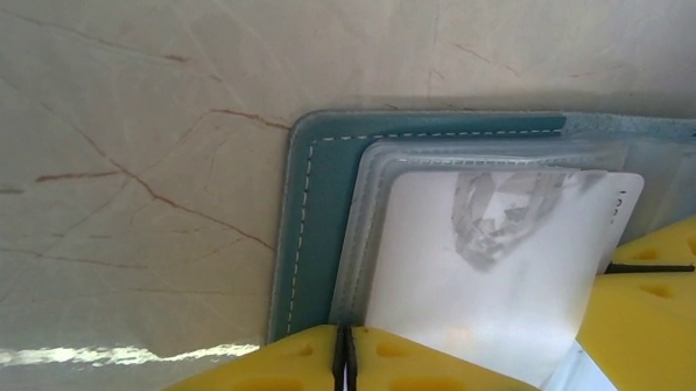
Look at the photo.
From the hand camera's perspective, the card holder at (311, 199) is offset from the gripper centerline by 35 millimetres up.
